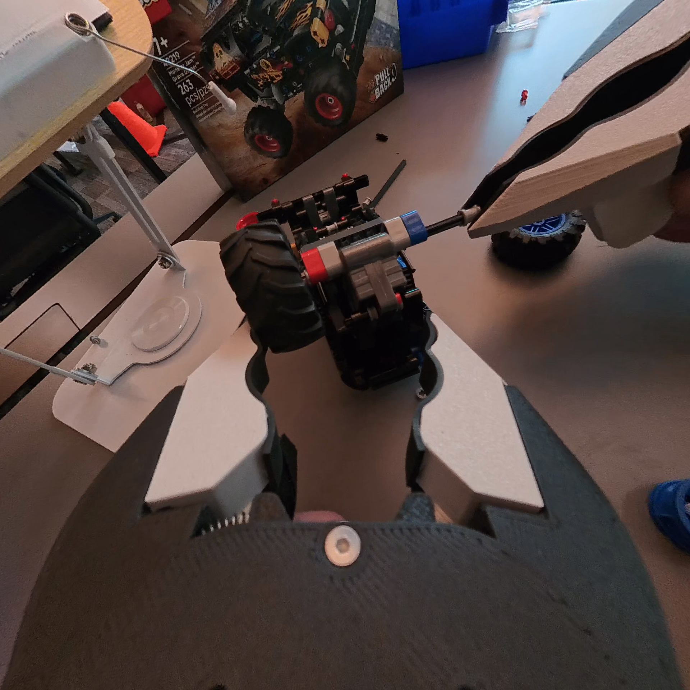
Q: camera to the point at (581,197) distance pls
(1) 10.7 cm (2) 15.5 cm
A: (1) 10.7 cm
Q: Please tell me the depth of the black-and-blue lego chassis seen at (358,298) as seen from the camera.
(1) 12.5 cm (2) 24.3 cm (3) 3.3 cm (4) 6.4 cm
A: (1) 12.5 cm
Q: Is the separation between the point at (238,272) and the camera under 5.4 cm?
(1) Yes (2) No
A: (2) No
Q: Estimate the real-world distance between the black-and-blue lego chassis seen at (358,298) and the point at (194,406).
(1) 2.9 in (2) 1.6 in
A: (1) 2.9 in
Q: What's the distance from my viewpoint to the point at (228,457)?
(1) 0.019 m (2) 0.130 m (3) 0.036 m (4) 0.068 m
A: (4) 0.068 m
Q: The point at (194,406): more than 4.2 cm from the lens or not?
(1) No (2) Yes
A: (2) Yes
